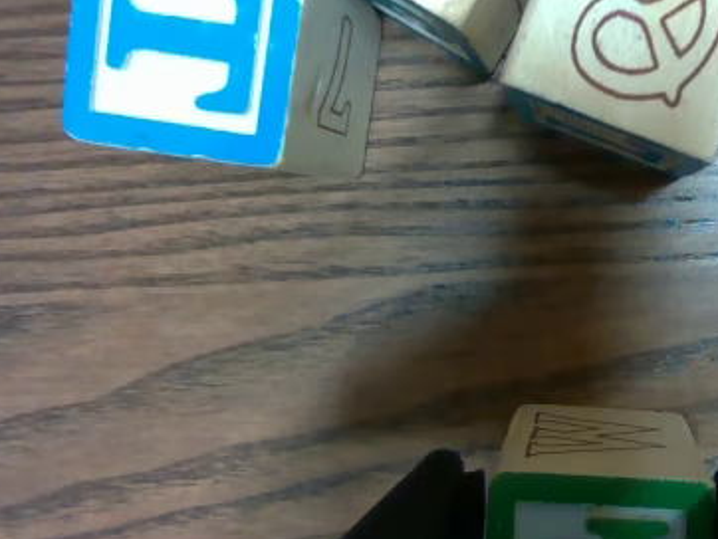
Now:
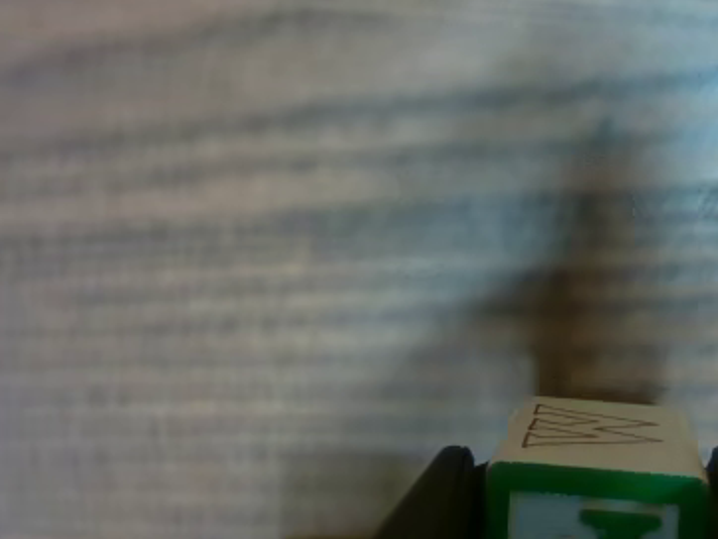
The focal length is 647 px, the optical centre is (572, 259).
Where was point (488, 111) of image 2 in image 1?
[657, 373]
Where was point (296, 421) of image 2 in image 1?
out of view
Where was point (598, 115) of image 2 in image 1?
out of view
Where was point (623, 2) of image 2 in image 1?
out of view
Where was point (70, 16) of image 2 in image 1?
[178, 328]
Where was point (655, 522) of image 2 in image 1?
moved
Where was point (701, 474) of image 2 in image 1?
on the gripper
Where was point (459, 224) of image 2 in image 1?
hidden
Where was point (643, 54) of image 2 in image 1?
out of view
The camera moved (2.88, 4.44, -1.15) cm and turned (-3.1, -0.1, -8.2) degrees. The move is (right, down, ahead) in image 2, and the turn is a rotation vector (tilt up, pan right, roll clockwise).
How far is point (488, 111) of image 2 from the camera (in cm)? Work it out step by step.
In image 1: (657, 373)
Lens distortion: small
With the camera's turn undone = (657, 373) rotated by (3.1, 0.1, 8.2) degrees = (643, 348)
Parallax in y = 348 − 111 = 237 px
Pixels from centre = 348 − 259 = 89 px
Depth = (focal length × move down − pixels from centre × move ahead) / parallax = (647 × 4.44 − 89 × (-1.15)) / 237 = (2872.68 − (-102.35)) / 237 = 2975.03 / 237 = 12.6 cm
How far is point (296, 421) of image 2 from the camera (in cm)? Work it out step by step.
In image 1: out of view, so can't triangulate
Depth ≈ 13.4 cm
